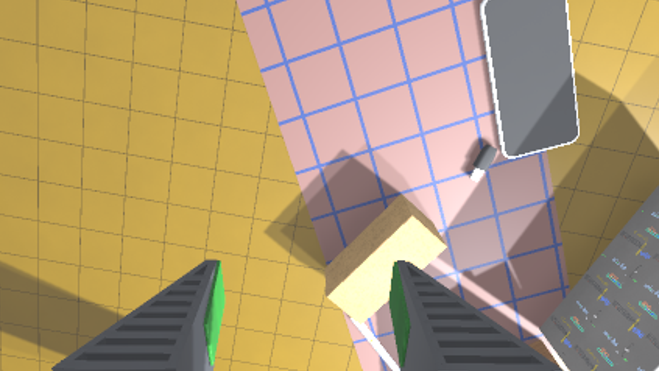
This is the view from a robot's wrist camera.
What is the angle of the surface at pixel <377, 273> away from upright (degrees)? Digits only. 90
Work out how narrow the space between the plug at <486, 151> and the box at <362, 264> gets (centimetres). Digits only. 5.5
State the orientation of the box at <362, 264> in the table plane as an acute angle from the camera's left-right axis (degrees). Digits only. 47
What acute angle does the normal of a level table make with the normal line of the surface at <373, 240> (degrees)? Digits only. 89
